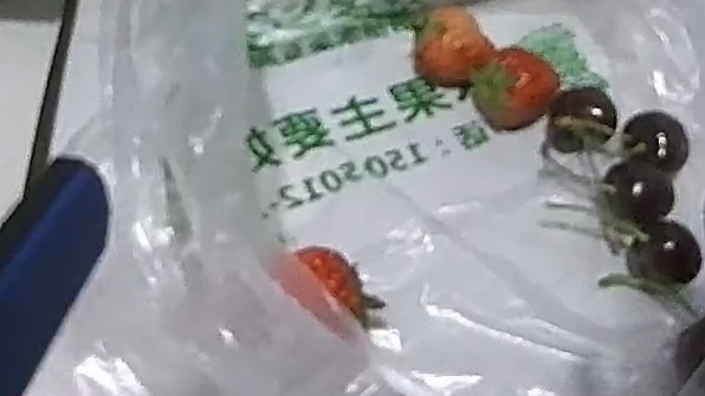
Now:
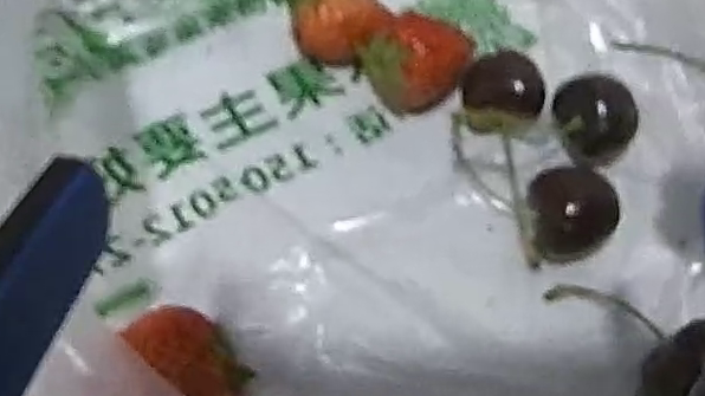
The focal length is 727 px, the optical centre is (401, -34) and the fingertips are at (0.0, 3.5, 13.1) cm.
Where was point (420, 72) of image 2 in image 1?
[521, 95]
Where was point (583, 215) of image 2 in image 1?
[640, 220]
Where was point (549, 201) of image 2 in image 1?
[614, 207]
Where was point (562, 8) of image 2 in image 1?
[630, 62]
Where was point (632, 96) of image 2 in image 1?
[685, 133]
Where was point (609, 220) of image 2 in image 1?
[660, 226]
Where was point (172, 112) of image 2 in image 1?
[306, 107]
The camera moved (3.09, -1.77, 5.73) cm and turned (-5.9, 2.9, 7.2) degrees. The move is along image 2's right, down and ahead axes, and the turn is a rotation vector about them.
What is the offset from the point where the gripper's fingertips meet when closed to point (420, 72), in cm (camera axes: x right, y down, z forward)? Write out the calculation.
In image 1: (521, 95)
Lens distortion: small
Without the rotation = (521, 95) rotated by (5.9, -2.9, -7.2) degrees = (493, 5)
Parallax in x = 493 - 420 = 73 px
Pixels from centre = 493 - 401 = 92 px
Depth = (focal length * move right - pixels from centre * move ahead) / parallax = (727 * 3.09 - 92 * 5.73) / 73 = (2246.43 - 527.16) / 73 = 1719.27 / 73 = 23.6 cm
Right of the camera = (x - centre x) * depth / focal length = (420 - 401) * 23.6 / 727 = 0.6 cm
Down from the camera = (y - centre y) * depth / focal length = (72 - (-34)) * 23.6 / 727 = 3.4 cm
From the fingertips = (right, down, depth) - fingertips = (0.6, 3.4, 23.6) - (0.0, 3.5, 13.1) = (0.6, -0.1, 10.5) cm
Between the fingers? no
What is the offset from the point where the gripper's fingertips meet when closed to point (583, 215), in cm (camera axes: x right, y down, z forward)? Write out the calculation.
In image 1: (640, 220)
Lens distortion: noticeable, but triangulation still works here
Without the rotation = (640, 220) rotated by (5.9, -2.9, -7.2) degrees = (618, 108)
Parallax in y = 108 - 215 = -107 px
Pixels from centre = 108 - (-34) = 142 px
Depth = (focal length * move down - pixels from centre * move ahead) / parallax = (727 * (-1.77) - 142 * 5.73) / (-107) = (-1286.79 - 813.66) / (-107) = -2100.45 / (-107) = 19.6 cm
Right of the camera ≈ 5.2 cm
Down from the camera ≈ 7.2 cm
From the fingertips = (right, down, depth) - fingertips = (5.2, 7.2, 19.6) - (0.0, 3.5, 13.1) = (5.2, 3.7, 6.5) cm
Between the fingers? no
